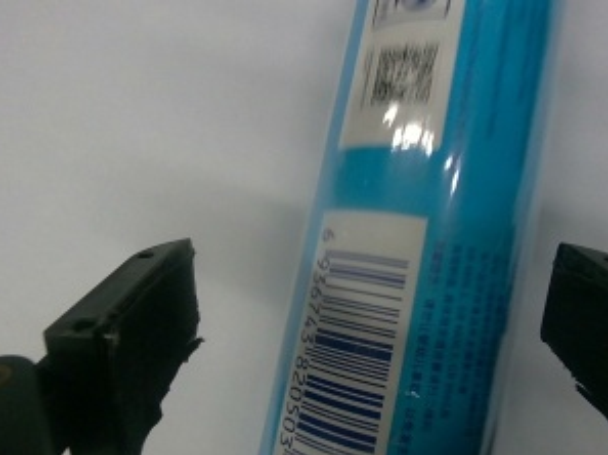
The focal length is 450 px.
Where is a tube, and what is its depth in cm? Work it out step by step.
Pixel: (435, 185)
Edge pixels: (307, 229), (517, 266)
Apparent span = √((517 − 307)² + (266 − 229)²) = 213 px
Physical span ≈ 4.8 cm
Depth = focal length × physical span / apparent span = 450 × 4.8 / 213 = 10.1 cm
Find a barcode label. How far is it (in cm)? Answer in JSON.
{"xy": [357, 347], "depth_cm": 9.3}
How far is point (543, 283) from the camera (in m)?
0.148
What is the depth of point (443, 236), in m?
0.092
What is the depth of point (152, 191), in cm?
16.6
